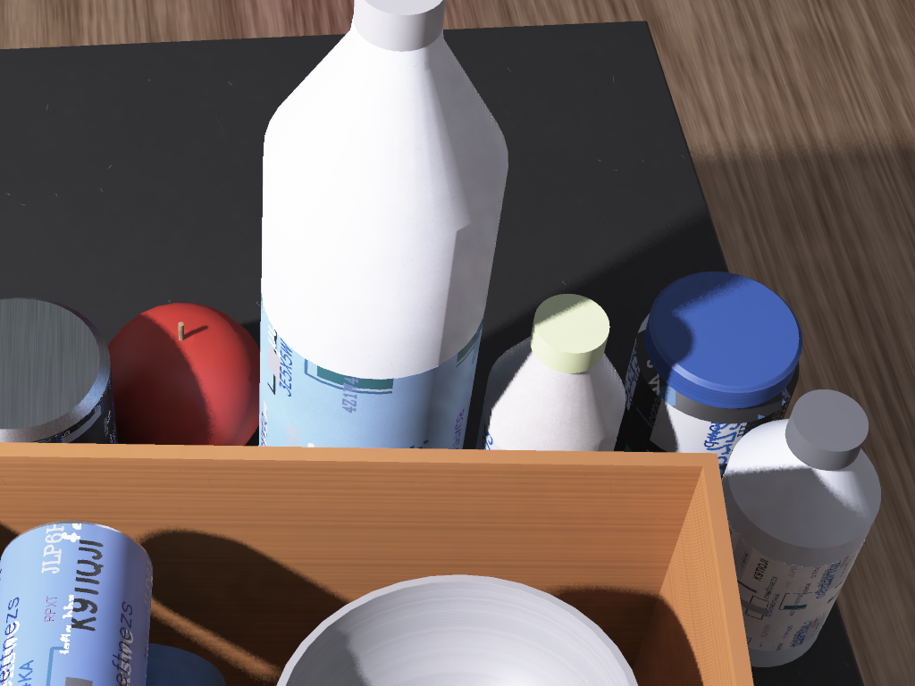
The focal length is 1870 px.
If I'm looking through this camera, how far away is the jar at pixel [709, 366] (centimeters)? 78.1 cm
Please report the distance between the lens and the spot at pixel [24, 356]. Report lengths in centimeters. 75.2 cm
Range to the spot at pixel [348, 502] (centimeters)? 68.4 cm
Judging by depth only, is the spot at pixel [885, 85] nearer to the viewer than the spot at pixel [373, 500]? nope
